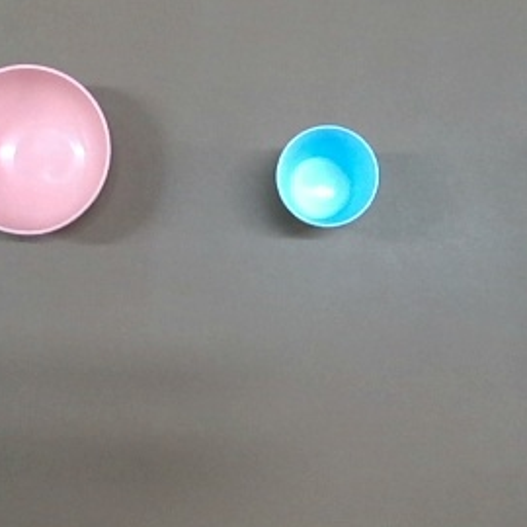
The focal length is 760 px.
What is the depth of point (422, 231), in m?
0.651
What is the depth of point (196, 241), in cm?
65.2
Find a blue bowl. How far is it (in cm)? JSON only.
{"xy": [326, 166], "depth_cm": 64.2}
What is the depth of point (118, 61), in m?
0.651
